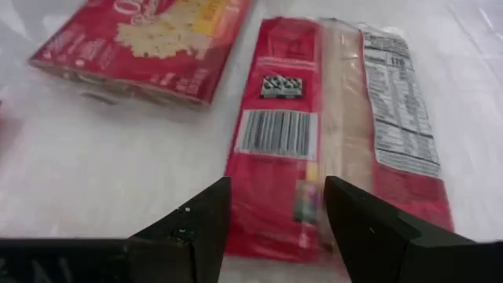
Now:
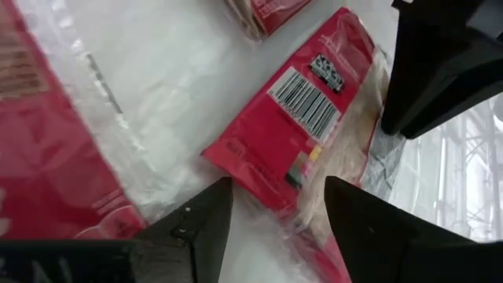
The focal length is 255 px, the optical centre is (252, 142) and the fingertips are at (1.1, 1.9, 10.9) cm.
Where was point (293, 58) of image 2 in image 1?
[244, 100]
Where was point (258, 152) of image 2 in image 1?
[257, 214]
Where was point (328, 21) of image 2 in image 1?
[259, 42]
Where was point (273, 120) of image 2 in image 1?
[254, 171]
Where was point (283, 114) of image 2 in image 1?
[260, 158]
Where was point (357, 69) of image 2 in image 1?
[311, 58]
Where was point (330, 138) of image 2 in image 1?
[319, 144]
